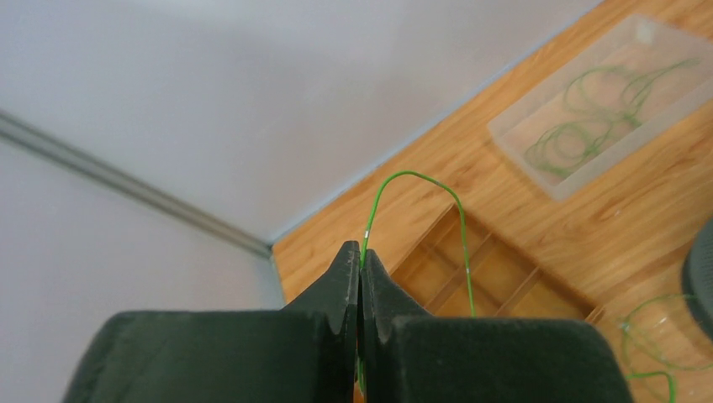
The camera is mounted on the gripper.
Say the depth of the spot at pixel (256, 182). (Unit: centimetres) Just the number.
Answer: 73.1
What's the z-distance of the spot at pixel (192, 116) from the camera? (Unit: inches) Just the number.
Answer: 23.2
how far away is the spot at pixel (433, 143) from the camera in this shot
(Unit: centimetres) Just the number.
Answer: 74.5
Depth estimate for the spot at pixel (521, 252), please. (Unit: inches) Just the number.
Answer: 20.5
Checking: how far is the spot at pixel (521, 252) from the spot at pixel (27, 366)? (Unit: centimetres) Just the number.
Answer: 60.6
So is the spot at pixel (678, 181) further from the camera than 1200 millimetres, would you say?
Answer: no
